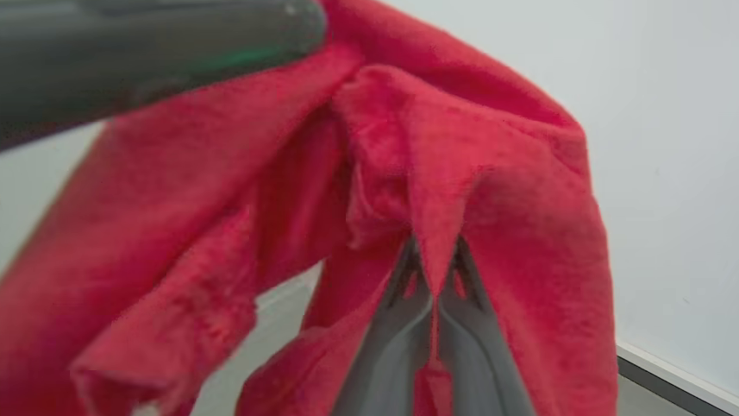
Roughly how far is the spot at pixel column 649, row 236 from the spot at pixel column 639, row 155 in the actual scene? 9.1 centimetres
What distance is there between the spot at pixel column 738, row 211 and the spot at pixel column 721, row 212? 1.5 centimetres
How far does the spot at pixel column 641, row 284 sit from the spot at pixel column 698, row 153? 16.1 centimetres
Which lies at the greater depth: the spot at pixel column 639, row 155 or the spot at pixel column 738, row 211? The spot at pixel column 639, row 155
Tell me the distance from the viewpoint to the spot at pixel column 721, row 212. 35.3 centimetres
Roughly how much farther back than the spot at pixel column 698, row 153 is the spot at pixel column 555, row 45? 7.7 centimetres
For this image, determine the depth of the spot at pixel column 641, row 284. 43.5 centimetres
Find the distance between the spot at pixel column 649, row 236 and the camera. 41.2 centimetres
